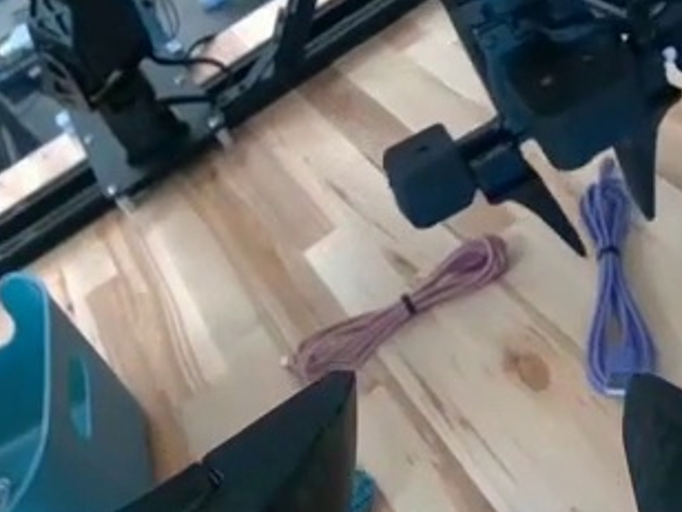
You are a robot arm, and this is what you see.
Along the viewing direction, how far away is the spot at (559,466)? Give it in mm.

365

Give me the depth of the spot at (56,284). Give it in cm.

66.8

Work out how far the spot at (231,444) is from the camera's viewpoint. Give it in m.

0.078

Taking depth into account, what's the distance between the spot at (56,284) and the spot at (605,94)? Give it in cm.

52.9

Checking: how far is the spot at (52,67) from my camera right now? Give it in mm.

631

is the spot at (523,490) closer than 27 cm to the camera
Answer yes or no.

No.

